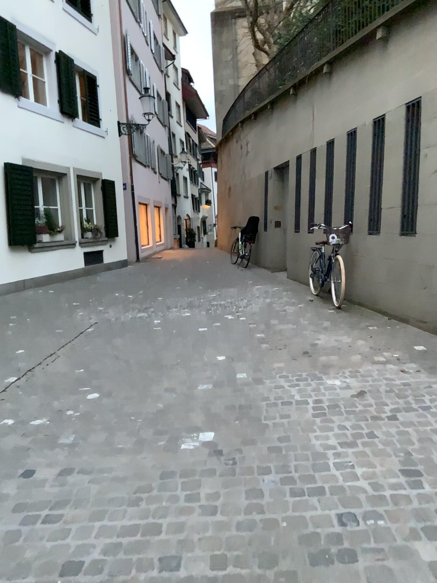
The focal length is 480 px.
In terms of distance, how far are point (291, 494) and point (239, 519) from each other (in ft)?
0.96

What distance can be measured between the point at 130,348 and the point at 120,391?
1229mm

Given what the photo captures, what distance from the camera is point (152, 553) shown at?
6.24 ft

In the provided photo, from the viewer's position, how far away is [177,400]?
3.45 m

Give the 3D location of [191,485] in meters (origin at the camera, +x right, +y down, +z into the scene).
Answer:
(-0.13, 0.97, 2.35)

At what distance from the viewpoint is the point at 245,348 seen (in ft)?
15.2

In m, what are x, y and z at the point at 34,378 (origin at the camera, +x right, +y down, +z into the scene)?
(-1.57, 0.80, 4.15)

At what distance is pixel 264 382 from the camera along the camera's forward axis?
370 centimetres

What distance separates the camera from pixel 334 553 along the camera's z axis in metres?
1.83

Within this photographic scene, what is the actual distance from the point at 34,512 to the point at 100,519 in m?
0.33

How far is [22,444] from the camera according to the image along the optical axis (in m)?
2.92

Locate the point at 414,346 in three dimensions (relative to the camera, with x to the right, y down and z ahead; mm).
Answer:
(1710, 531, 4207)

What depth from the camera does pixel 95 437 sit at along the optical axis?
9.65 ft

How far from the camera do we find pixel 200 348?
4758 millimetres

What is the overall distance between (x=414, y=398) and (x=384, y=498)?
119 cm

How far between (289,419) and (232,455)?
56 centimetres

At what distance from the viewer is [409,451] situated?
8.24 ft
